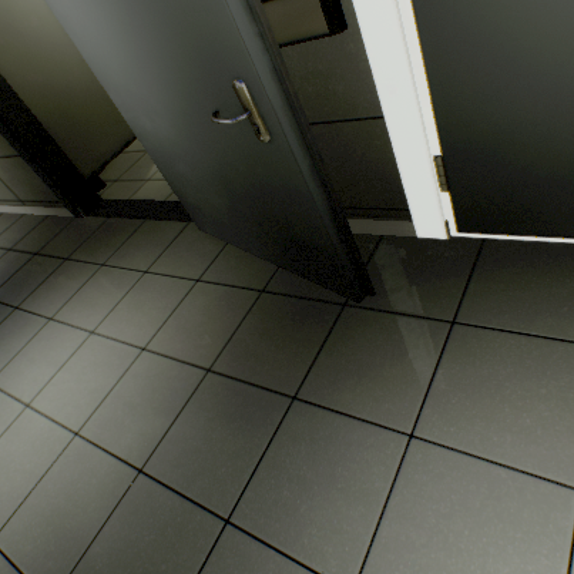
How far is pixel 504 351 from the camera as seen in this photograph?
1.64m

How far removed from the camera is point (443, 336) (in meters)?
1.78

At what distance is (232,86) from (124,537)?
166cm

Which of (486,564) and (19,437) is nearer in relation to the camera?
(486,564)

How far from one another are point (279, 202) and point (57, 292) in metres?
2.16

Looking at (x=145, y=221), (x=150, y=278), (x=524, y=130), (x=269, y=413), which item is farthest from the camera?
(x=145, y=221)

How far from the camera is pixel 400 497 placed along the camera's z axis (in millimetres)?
1449

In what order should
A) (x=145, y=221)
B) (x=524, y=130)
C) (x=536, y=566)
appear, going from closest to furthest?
1. (x=536, y=566)
2. (x=524, y=130)
3. (x=145, y=221)

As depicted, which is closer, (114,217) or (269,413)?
(269,413)

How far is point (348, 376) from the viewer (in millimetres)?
1833

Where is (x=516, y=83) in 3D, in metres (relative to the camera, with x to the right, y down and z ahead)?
(0.76, -0.68, 1.47)

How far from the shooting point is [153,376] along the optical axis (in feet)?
7.51

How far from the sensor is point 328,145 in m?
2.09

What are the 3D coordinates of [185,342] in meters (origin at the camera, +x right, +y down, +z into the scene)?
(-0.52, 0.28, 2.37)

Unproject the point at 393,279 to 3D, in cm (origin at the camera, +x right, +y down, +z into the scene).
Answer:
(50, -4, 209)

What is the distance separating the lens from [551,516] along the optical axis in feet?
4.13

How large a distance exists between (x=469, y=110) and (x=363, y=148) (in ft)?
1.64

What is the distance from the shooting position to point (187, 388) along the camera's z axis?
214 centimetres

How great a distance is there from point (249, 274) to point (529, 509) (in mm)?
1696

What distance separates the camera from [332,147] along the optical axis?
2.08 meters

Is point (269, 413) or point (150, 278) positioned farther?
point (150, 278)

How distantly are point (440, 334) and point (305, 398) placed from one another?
60 cm

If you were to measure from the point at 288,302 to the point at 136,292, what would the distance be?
44.5 inches
